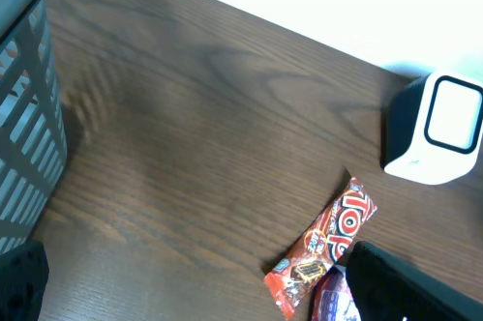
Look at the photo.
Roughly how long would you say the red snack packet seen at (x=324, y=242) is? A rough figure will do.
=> 161 millimeters
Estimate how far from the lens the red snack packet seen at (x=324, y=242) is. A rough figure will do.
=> 347 millimeters
